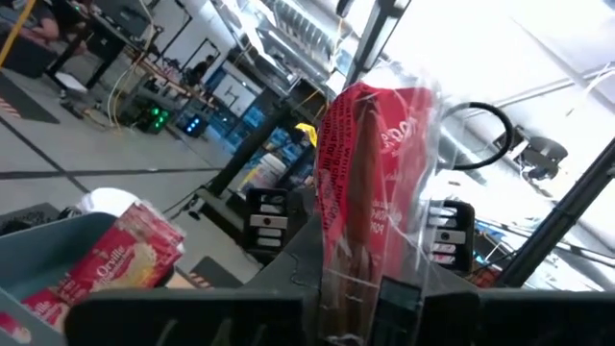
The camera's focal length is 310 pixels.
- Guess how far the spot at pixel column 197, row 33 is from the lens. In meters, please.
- 4.761 meters
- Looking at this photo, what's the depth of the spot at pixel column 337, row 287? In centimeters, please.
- 7.5 centimeters
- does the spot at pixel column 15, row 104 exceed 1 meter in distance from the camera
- Yep
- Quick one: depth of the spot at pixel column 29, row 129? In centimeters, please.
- 253.2 centimeters
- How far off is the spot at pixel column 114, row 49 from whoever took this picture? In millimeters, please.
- 4032 millimeters
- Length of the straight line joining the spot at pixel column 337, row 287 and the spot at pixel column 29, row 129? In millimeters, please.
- 3402 millimeters
